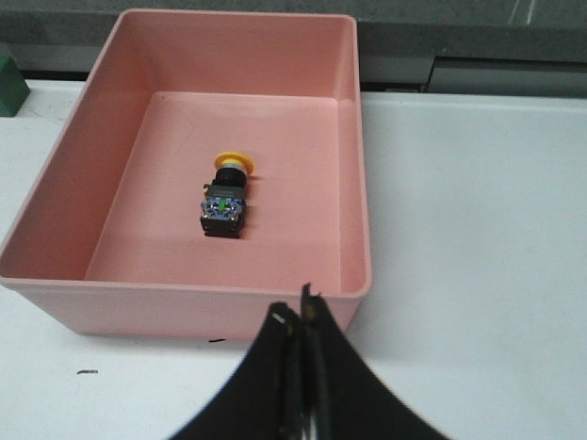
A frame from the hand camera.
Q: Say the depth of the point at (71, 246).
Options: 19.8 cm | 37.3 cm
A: 37.3 cm
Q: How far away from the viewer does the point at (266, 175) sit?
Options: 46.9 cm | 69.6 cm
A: 46.9 cm
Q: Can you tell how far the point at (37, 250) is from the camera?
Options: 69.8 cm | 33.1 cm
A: 33.1 cm
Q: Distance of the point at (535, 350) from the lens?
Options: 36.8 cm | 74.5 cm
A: 36.8 cm
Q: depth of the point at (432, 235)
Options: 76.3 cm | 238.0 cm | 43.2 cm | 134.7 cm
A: 43.2 cm
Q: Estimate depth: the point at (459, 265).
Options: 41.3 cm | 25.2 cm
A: 41.3 cm
